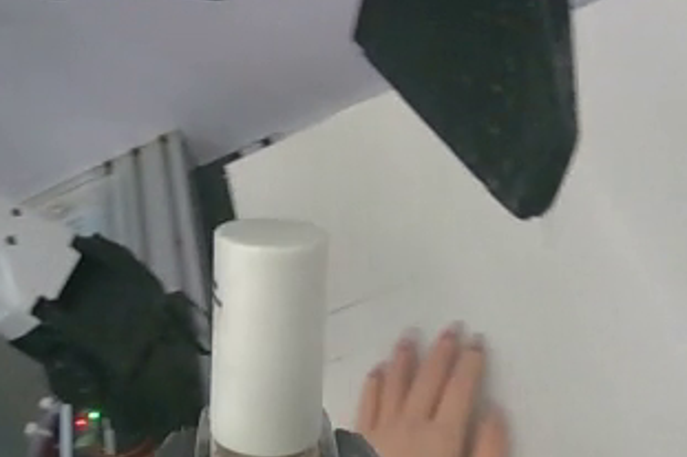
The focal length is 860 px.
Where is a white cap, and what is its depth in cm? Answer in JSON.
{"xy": [270, 263], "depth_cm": 11.2}
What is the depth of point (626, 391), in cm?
49.5
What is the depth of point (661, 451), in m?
0.47
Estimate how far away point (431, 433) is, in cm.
48.9
